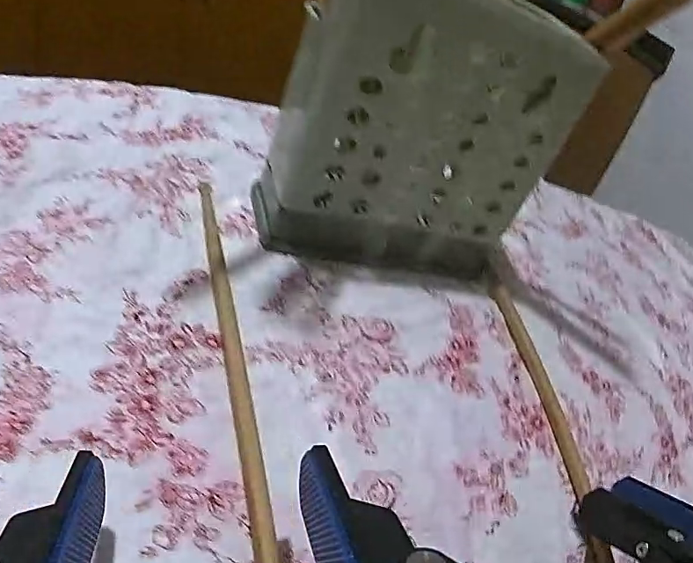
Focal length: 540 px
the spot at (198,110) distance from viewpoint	335 millimeters
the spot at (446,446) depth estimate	203 millimeters
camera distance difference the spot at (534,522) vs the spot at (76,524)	106 millimeters
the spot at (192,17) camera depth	1213 millimeters
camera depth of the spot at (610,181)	1886 millimeters
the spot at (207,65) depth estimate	1314 millimeters
